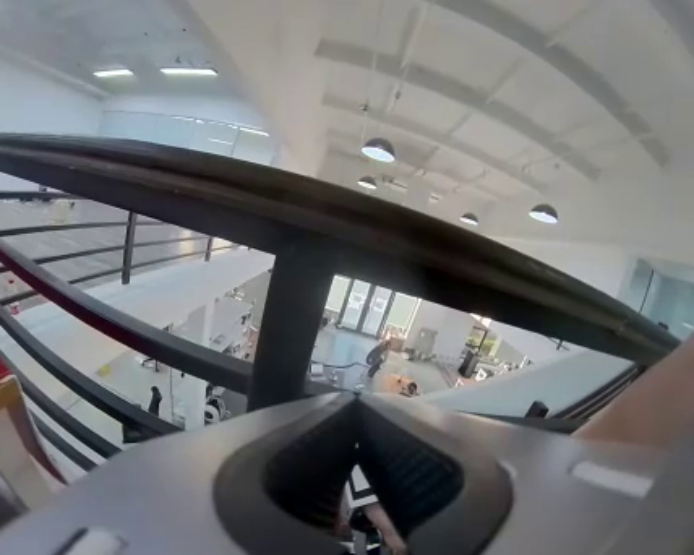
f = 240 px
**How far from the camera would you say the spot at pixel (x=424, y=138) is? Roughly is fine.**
373 centimetres

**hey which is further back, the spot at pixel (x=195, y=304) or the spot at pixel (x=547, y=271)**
the spot at pixel (x=195, y=304)

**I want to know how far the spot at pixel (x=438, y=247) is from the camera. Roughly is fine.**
17 centimetres

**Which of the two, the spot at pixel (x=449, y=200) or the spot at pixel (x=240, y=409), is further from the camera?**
the spot at pixel (x=449, y=200)

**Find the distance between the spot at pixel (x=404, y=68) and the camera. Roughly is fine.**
243 centimetres

